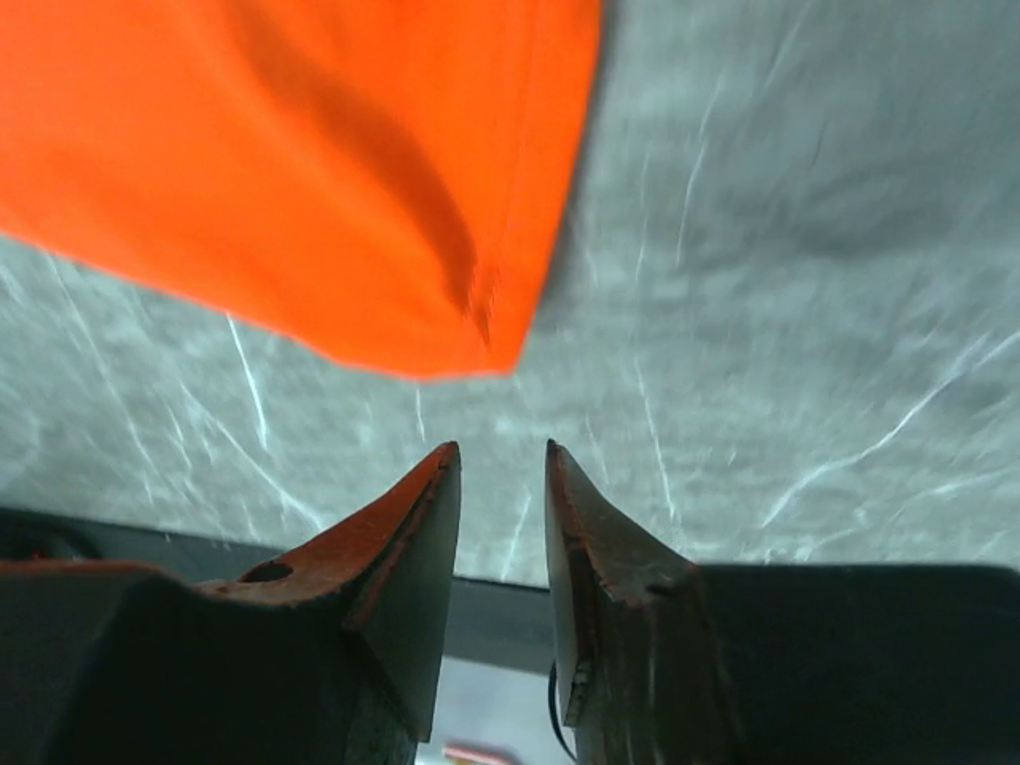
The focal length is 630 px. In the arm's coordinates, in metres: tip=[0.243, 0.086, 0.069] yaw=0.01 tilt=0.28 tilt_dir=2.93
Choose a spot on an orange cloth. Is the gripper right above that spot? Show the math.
Orange cloth: at (335, 171)
Going straight down, the gripper lands at: (560, 302)
Offset right in the image ≈ -0.058 m
Offset up in the image ≈ 0.042 m
Image right, in the arm's axes = (cos(yaw), sin(yaw)) = (cos(0.01), sin(0.01)) = (1.000, 0.010)
Image up, in the arm's axes = (-sin(yaw), cos(yaw)) = (-0.010, 1.000)
Move = offset right × image right + offset up × image up = -0.058 × (1.000, 0.010) + 0.042 × (-0.010, 1.000) = (-0.058, 0.041) m
Target = tip + move = (0.243, 0.086) + (-0.058, 0.041) = (0.185, 0.127) m
Length of the move = √((-0.058)² + 0.041²) = 0.071 m
Lined up (within 0.02 m)? 0.071 ≥ 0.02, so no
